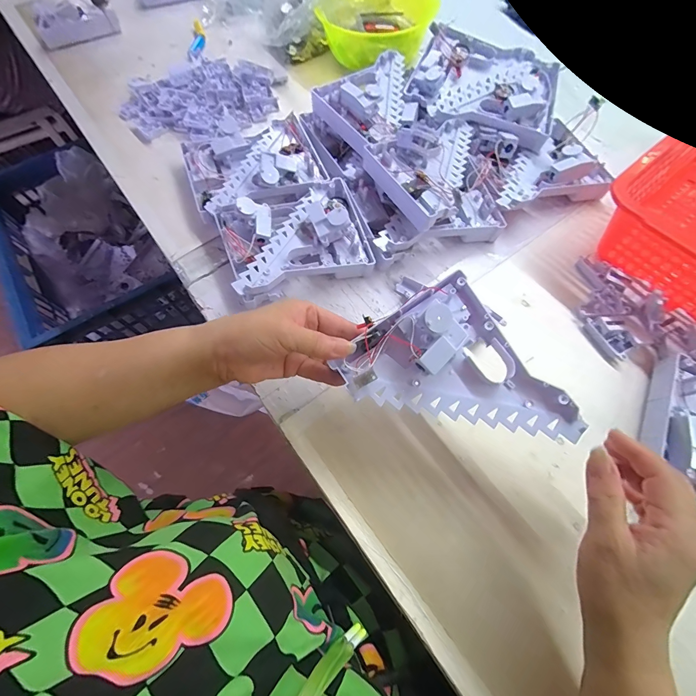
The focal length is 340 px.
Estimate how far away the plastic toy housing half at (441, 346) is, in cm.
27.3
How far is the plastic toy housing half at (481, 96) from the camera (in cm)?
47.1
